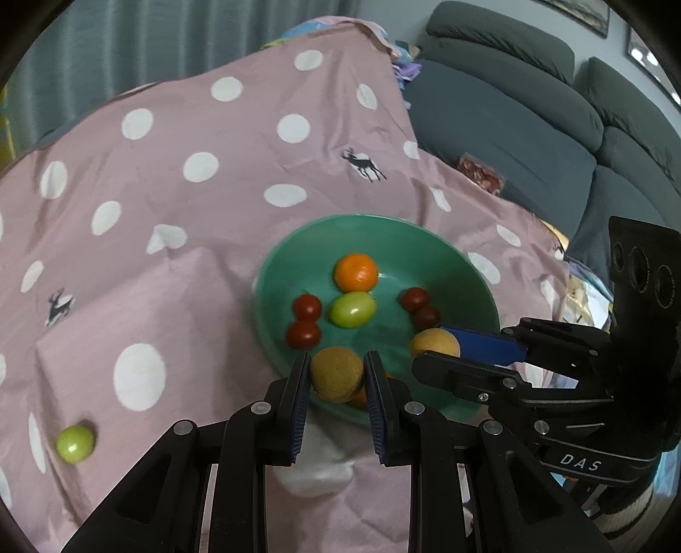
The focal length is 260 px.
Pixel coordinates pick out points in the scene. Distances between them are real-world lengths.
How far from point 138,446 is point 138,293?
16.1cm

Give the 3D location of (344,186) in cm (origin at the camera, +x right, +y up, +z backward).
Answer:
(1.2, 18.7, -44.4)

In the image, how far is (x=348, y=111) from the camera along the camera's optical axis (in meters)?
0.465

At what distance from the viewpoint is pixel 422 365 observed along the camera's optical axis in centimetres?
12.0

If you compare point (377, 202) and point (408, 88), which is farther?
point (408, 88)

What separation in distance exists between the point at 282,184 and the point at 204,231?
161mm

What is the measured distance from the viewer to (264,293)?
0.644ft

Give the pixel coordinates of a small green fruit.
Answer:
[75,443]

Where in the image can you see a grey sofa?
[532,106]

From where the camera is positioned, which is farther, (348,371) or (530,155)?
(530,155)

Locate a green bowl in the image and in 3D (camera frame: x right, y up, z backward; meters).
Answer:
[447,264], at (0.114, 0.027, -0.257)

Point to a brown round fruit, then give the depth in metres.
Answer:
[337, 373], 0.104 metres

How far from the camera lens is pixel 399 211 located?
42.8 cm

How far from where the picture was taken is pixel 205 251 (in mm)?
265

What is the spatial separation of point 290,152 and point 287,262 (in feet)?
1.092

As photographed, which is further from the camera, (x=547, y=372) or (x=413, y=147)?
(x=413, y=147)

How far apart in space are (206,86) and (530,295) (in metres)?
0.740

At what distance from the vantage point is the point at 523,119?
488 millimetres

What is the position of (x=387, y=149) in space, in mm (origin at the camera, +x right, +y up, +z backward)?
(111, 320, -523)

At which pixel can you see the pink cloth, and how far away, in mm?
[170, 255], 254 mm

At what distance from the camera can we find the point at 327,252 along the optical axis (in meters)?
0.274

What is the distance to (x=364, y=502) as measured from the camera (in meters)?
0.149
